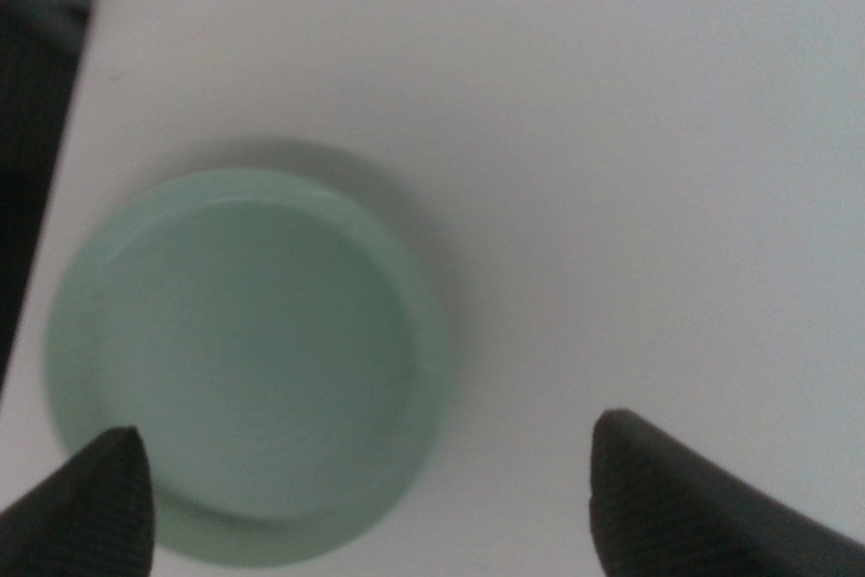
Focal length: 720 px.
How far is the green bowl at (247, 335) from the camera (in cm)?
33.5
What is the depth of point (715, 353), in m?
0.345
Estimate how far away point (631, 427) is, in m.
0.107
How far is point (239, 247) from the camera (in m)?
0.349
